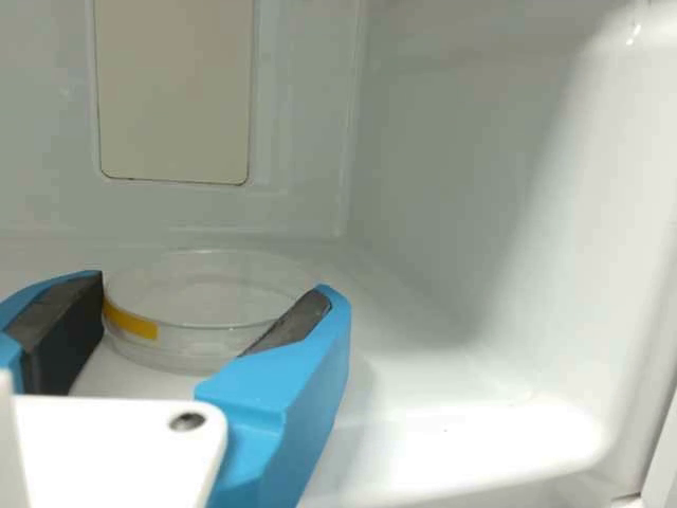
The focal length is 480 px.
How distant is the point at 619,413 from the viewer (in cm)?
15.0

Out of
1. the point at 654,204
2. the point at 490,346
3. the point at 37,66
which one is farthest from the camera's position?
the point at 37,66

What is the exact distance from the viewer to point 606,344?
0.505ft

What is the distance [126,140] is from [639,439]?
0.32 meters

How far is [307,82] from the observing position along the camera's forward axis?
323mm

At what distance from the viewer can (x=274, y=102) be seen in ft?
1.06

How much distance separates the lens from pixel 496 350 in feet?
0.66

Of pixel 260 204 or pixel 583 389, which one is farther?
pixel 260 204

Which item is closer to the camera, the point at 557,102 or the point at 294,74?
the point at 557,102

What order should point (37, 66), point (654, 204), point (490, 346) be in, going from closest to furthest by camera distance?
point (654, 204), point (490, 346), point (37, 66)

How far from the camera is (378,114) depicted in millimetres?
314

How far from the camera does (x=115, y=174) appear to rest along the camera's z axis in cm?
32.1

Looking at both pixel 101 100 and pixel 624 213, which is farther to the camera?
pixel 101 100

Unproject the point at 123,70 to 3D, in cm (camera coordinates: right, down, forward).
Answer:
(-13.6, -11.5, 30.3)

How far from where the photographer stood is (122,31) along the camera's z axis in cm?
29.4

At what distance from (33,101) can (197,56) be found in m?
0.11

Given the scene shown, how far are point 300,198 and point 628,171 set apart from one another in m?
0.23

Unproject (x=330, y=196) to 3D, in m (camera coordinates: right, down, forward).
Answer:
(-0.006, -0.042, 0.352)

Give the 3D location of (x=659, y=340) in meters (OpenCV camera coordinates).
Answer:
(0.095, 0.026, 0.142)

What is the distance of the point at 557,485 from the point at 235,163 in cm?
26.7

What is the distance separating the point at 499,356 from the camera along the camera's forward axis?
0.20 m

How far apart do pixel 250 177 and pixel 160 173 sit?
0.06 metres

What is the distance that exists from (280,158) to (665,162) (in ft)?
0.81
